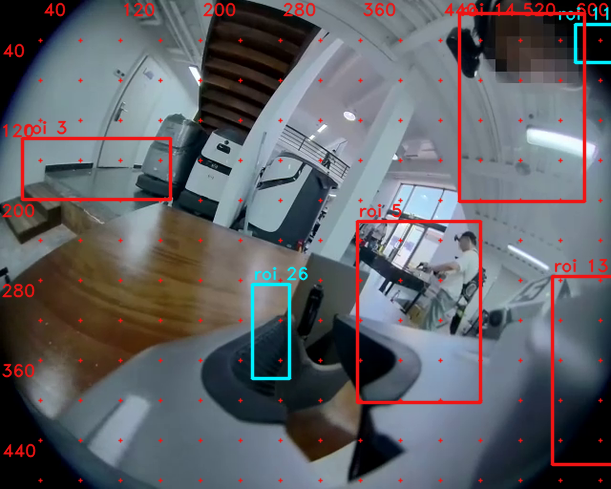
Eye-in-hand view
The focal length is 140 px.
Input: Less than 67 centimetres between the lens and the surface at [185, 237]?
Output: yes
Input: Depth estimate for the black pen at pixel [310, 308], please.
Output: 10.5 centimetres.
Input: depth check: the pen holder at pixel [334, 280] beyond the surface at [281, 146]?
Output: no
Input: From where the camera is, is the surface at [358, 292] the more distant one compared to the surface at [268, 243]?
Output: no
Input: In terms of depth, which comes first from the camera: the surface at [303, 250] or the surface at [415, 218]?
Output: The surface at [303, 250] is in front.
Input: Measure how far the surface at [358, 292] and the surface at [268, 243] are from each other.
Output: 46.8 centimetres
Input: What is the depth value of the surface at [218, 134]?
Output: The camera is 117.9 centimetres from the surface at [218, 134].
